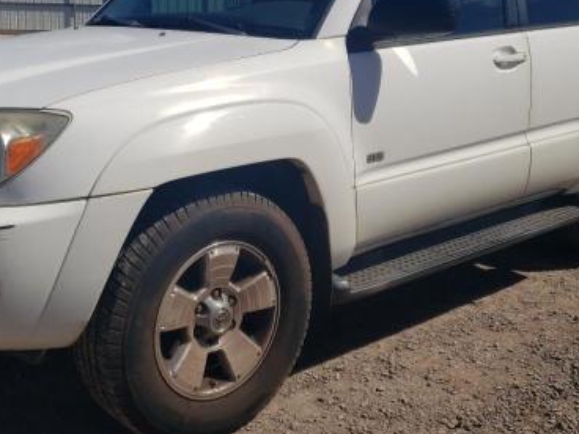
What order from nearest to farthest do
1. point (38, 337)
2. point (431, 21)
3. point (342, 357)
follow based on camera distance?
point (38, 337) < point (431, 21) < point (342, 357)

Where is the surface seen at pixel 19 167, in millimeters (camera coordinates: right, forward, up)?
(-775, 2408, 142)

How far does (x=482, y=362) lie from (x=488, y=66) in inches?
49.7

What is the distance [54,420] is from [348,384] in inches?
45.0

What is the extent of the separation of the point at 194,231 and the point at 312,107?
679 millimetres

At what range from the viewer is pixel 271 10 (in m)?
3.40

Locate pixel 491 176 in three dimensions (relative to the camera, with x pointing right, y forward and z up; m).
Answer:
(0.89, 3.85, 0.18)

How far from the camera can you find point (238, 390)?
2.96 m

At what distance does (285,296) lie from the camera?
302cm

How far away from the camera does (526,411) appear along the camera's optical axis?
10.7ft

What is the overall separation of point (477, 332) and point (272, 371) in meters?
1.33

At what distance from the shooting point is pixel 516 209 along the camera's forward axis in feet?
14.3

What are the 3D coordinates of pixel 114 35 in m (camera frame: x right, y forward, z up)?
(-0.74, 3.53, 0.76)

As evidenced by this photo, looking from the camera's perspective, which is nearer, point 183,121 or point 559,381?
point 183,121

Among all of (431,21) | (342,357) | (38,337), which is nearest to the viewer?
(38,337)

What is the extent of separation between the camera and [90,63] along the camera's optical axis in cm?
288

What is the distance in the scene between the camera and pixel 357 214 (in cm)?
324

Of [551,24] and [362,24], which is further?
[551,24]

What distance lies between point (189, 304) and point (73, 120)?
0.71 metres

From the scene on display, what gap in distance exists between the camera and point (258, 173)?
3000 millimetres

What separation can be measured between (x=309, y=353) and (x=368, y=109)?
44.4 inches

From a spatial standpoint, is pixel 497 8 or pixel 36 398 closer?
pixel 36 398

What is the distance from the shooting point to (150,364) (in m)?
2.66
